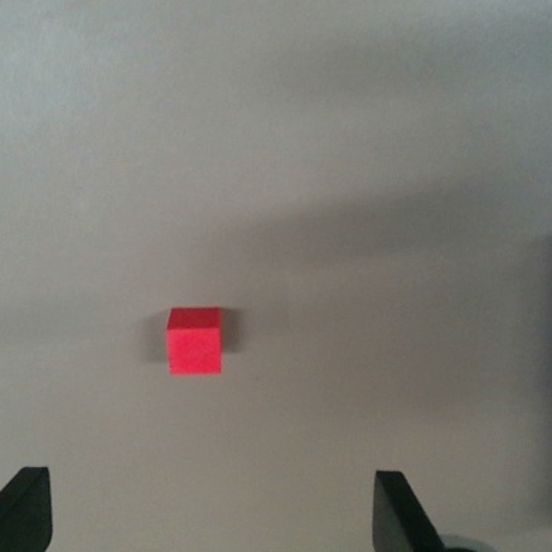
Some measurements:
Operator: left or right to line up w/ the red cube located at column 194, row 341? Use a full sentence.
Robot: Aligning the TCP with the red cube located at column 194, row 341 requires a shift to the left.
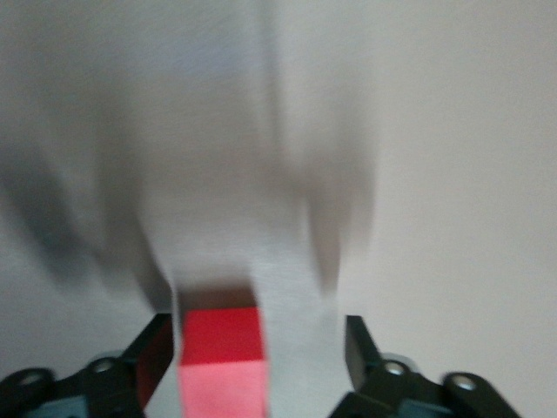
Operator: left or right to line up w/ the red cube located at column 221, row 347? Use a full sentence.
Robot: Aligning the TCP with the red cube located at column 221, row 347 requires a shift to the left.
